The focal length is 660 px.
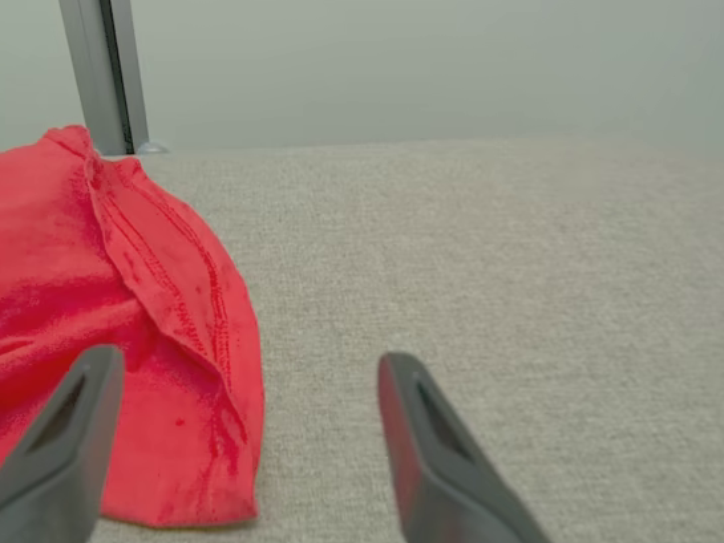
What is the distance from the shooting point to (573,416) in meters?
0.224

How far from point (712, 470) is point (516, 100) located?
1.764 feet

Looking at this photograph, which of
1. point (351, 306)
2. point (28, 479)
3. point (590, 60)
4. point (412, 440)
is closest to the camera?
point (28, 479)

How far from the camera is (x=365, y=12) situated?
628 mm

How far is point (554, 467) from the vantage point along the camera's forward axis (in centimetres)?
20.5

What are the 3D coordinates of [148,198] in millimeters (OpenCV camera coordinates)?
(-104, -36, 310)

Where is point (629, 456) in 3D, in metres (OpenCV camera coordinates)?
(0.082, 0.058, 0.212)

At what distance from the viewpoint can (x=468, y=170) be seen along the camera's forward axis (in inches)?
15.12

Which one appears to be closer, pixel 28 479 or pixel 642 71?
pixel 28 479

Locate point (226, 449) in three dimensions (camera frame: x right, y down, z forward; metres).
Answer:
(-0.040, 0.052, 0.185)

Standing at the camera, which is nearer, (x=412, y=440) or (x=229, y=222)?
(x=412, y=440)

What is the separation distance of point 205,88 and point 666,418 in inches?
21.11

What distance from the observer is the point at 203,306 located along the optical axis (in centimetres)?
24.2

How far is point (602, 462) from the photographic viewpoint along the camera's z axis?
209 millimetres

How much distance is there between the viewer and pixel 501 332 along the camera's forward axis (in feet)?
0.841

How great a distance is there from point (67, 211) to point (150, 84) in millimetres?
400

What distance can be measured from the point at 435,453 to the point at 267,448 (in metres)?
0.121

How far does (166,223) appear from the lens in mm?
293

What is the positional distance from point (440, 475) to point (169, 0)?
60.5 cm

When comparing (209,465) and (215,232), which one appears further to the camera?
(215,232)

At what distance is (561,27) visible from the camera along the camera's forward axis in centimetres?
66.2

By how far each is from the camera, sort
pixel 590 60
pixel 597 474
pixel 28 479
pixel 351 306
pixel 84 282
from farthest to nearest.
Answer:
1. pixel 590 60
2. pixel 351 306
3. pixel 84 282
4. pixel 597 474
5. pixel 28 479

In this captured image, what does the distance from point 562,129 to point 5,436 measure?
647 mm
